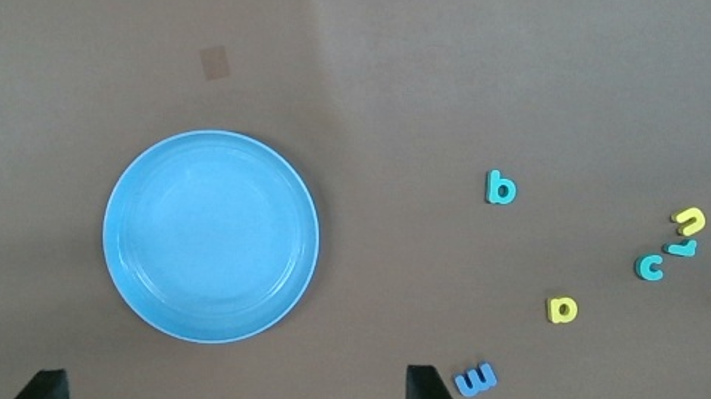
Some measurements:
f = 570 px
**Question:** The blue plate seen at (210, 236) less wide than 0.1 m?
(1) No (2) Yes
**Answer:** (1)

